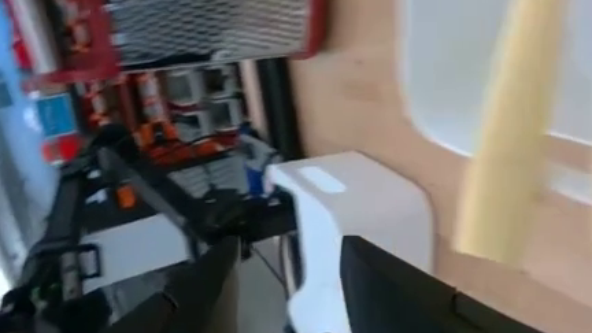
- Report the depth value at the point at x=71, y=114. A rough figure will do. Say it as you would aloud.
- one hundred eighty-eight centimetres
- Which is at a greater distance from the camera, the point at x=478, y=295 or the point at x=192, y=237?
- the point at x=192, y=237
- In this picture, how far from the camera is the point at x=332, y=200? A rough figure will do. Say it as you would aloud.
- thirty-three centimetres
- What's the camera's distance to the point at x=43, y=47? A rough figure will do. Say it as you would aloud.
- thirty-five centimetres
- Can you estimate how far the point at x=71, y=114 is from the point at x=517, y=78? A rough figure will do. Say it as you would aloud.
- two hundred four centimetres
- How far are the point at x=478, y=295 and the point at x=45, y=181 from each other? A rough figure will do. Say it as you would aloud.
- four hundred forty-seven centimetres
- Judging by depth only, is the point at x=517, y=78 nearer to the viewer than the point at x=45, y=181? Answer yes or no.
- yes
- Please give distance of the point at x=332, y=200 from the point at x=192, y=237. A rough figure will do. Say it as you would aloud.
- twenty-six centimetres
